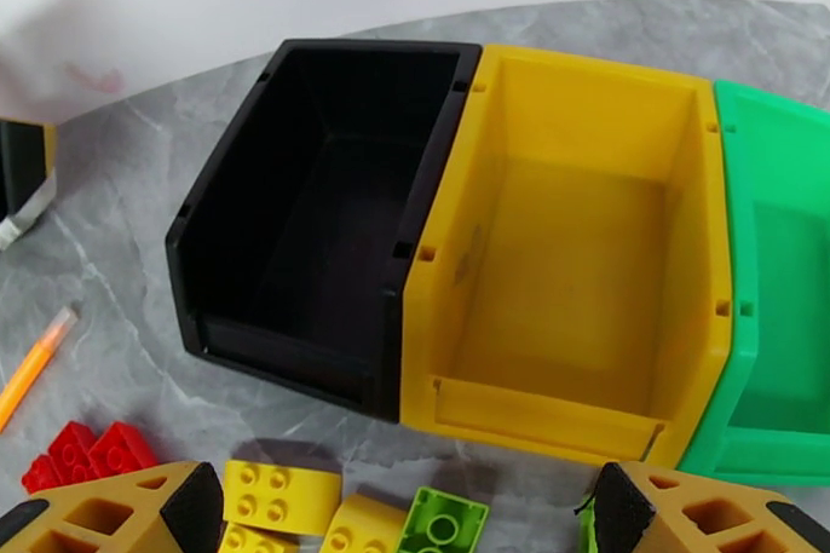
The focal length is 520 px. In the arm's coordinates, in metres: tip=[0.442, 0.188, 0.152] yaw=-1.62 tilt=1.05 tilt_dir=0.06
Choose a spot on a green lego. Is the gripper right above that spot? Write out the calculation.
Green lego: pixel (432, 549)
Spot straight below the gripper: (464, 510)
Offset right in the picture ≈ -0.014 m
Offset up in the picture ≈ -0.017 m
Picture right, in the arm's axes = (cos(yaw), sin(yaw)) = (cos(-1.62), sin(-1.62)) = (-0.049, -0.999)
Picture up, in the arm's axes = (-sin(yaw), cos(yaw)) = (0.999, -0.049)
Move = offset right × picture right + offset up × picture up = -0.014 × (-0.049, -0.999) + (-0.017) × (0.999, -0.049) = (-0.016, 0.015) m
Target = tip + move = (0.442, 0.188) + (-0.016, 0.015) = (0.426, 0.203) m
Distance to move = √((-0.016)² + 0.015²) = 0.022 m
Lined up (within 0.02 m)? 0.022 ≥ 0.02, so no
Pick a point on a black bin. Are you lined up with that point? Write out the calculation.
Black bin: pixel (317, 235)
Spot straight below the gripper: (464, 510)
Offset right in the picture ≈ -0.080 m
Offset up in the picture ≈ 0.155 m
Picture right, in the arm's axes = (cos(yaw), sin(yaw)) = (cos(-1.62), sin(-1.62)) = (-0.049, -0.999)
Picture up, in the arm's axes = (-sin(yaw), cos(yaw)) = (0.999, -0.049)
Move = offset right × picture right + offset up × picture up = -0.080 × (-0.049, -0.999) + 0.155 × (0.999, -0.049) = (0.159, 0.072) m
Target = tip + move = (0.442, 0.188) + (0.159, 0.072) = (0.601, 0.260) m
Distance to move = √(0.159² + 0.072²) = 0.175 m
Lined up (within 0.02 m)? 0.175 ≥ 0.02, so no
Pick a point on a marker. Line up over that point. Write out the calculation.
Marker: pixel (27, 374)
Spot straight below the gripper: (464, 510)
Offset right in the picture ≈ -0.305 m
Offset up in the picture ≈ 0.063 m
Picture right, in the arm's axes = (cos(yaw), sin(yaw)) = (cos(-1.62), sin(-1.62)) = (-0.049, -0.999)
Picture up, in the arm's axes = (-sin(yaw), cos(yaw)) = (0.999, -0.049)
Move = offset right × picture right + offset up × picture up = -0.305 × (-0.049, -0.999) + 0.063 × (0.999, -0.049) = (0.078, 0.302) m
Target = tip + move = (0.442, 0.188) + (0.078, 0.302) = (0.520, 0.490) m
Distance to move = √(0.078² + 0.302²) = 0.312 m
Lined up to begin with (within 0.02 m)? 0.312 ≥ 0.02, so no
